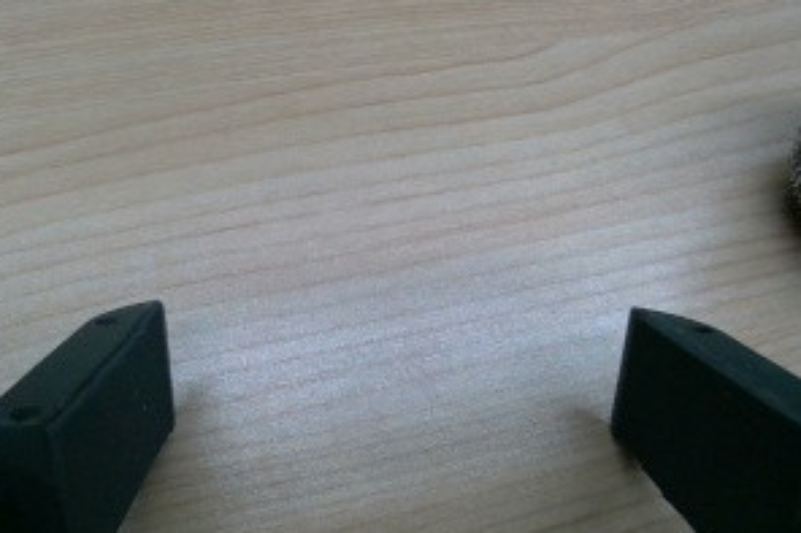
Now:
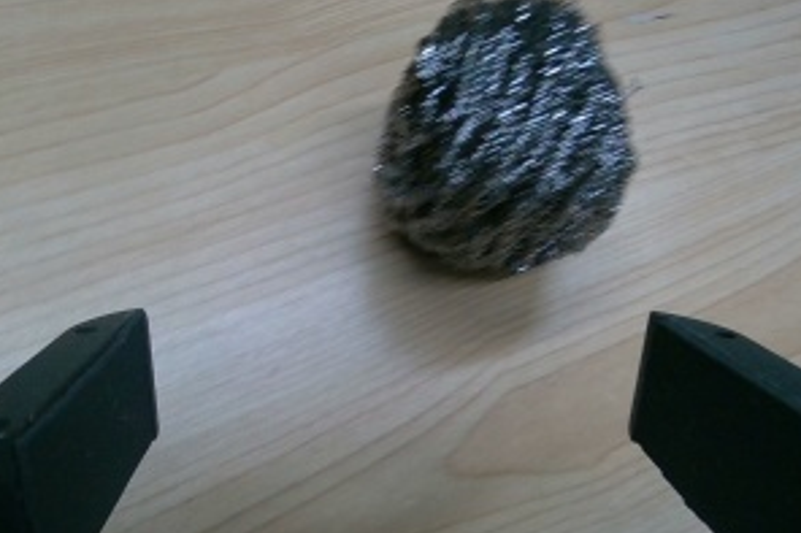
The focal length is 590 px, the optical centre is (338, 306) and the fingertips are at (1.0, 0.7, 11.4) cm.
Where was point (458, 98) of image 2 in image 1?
out of view
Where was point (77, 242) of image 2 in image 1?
[411, 211]
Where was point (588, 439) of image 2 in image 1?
out of view
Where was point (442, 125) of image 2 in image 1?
out of view
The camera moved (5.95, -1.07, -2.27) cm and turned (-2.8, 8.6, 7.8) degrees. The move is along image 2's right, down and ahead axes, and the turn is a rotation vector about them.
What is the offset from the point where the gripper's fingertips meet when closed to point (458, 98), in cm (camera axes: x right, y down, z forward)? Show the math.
Same point in image 1: out of view, so can't triangulate
Depth by eye ≈ 11.9 cm
Right of the camera = (x − centre x) × depth ÷ focal length = (458 − 338) × 11.9 ÷ 590 = 2.4 cm
Down from the camera = (y − centre y) × depth ÷ focal length = (98 − 306) × 11.9 ÷ 590 = -4.2 cm
From the fingertips = (right, down, depth) − fingertips = (2.4, -4.2, 11.9) − (1.0, 0.7, 11.4) = (1.4, -4.9, 0.5) cm
Between the fingers? no
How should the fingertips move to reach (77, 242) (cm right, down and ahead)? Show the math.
Same point in image 1: (411, 211)
Lens distortion: small
Corrected for the turn = (411, 211) rotated by (2.8, -8.6, -7.8) degrees = (307, 179)
Parallax in x = 307 − 77 = 230 px
Pixels from centre = 307 − 338 = -31 px
Depth = (focal length × move right − pixels from centre × move ahead) ÷ parallax = (590 × 5.95 − (-31) × (-2.27)) ÷ 230 = (3510.5 − 70.37) ÷ 230 = 3440.13 ÷ 230 = 15.0 cm
Right of the camera = (x − centre x) × depth ÷ focal length = (77 − 338) × 15.0 ÷ 590 = -6.6 cm
Down from the camera = (y − centre y) × depth ÷ focal length = (242 − 306) × 15.0 ÷ 590 = -1.6 cm
From the fingertips = (right, down, depth) − fingertips = (-6.6, -1.6, 15.0) − (1.0, 0.7, 11.4) = (-7.6, -2.3, 3.6) cm
Between the fingers? no
